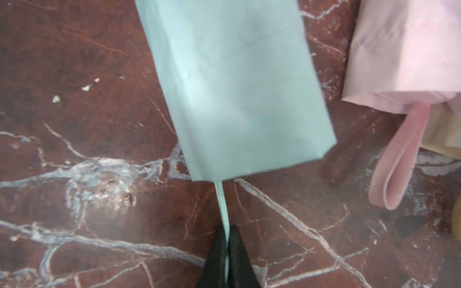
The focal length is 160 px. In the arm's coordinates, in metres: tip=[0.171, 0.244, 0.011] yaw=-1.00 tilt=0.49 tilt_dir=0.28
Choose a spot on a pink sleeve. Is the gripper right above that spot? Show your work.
Pink sleeve: at (399, 50)
Where the gripper would land: (226, 230)
Error right in the image ≈ 0.077 m
Error up in the image ≈ 0.092 m
Image right, in the arm's axes = (cos(yaw), sin(yaw)) = (cos(-1.00), sin(-1.00)) = (0.540, -0.841)
Image up, in the arm's axes = (-sin(yaw), cos(yaw)) = (0.841, 0.540)
Move = error right * image right + error up * image up = 0.077 * (0.540, -0.841) + 0.092 * (0.841, 0.540) = (0.119, -0.015) m
Goal = tip + move = (0.171, 0.244) + (0.119, -0.015) = (0.290, 0.229) m
Distance to move = sqrt(0.119^2 + (-0.015)^2) = 0.120 m
Lined up (within 0.02 m)? 0.120 >= 0.02, so no
